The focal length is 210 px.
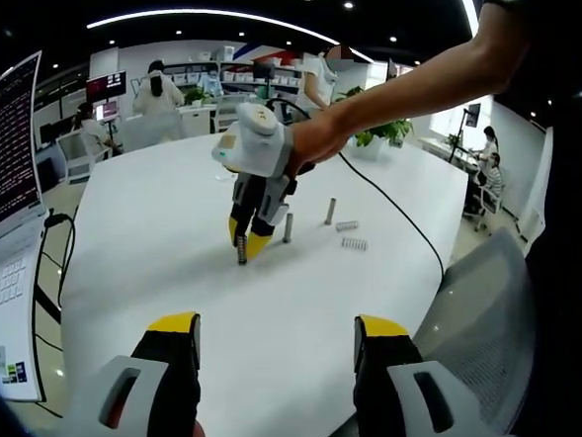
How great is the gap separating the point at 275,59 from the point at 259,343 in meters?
6.803

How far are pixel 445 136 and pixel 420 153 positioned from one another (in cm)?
399.0

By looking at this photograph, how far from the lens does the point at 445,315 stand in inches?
10.91

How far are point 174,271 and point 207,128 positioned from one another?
2.875 m

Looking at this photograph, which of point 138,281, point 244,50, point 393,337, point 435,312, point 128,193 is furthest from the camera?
point 244,50

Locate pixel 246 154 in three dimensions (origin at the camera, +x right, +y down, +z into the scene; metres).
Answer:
(-0.044, -0.065, 0.202)

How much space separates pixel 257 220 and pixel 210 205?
9.06 inches

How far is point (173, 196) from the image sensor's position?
0.470 metres

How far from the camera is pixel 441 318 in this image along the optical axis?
0.277m

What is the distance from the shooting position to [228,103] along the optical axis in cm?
266.1

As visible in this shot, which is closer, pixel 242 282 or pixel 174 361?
pixel 174 361

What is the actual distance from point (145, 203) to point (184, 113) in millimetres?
2612

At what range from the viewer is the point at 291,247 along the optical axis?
370 mm

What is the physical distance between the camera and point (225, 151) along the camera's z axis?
20.3 centimetres

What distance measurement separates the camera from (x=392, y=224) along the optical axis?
47.0 cm

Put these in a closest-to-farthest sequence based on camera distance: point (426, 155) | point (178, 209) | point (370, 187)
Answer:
point (178, 209) → point (370, 187) → point (426, 155)

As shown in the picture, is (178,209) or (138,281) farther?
(178,209)

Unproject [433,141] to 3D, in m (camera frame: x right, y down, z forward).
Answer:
(2.612, -1.400, 2.993)

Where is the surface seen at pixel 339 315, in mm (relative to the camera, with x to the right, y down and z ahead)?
(68, 134, 263)

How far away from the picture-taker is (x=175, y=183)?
0.527 m

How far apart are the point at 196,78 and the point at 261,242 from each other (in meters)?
5.922

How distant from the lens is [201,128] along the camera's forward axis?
8.421 ft

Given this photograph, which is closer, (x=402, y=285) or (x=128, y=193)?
(x=402, y=285)
